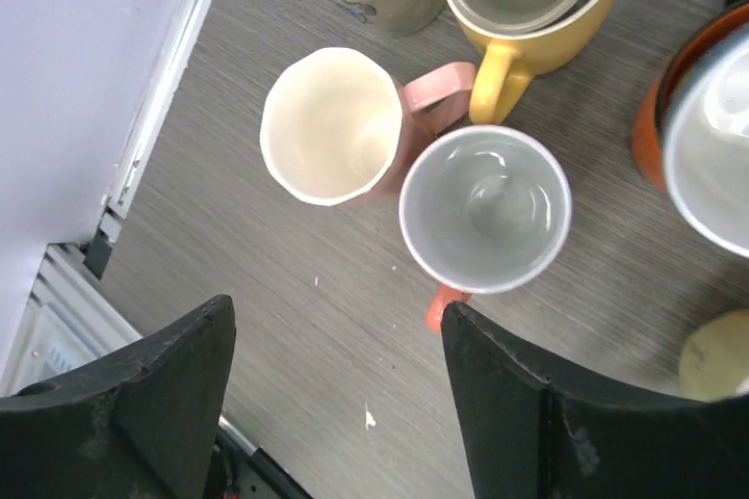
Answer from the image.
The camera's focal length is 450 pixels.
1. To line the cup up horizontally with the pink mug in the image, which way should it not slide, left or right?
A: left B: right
B
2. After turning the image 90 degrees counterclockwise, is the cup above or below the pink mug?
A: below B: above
B
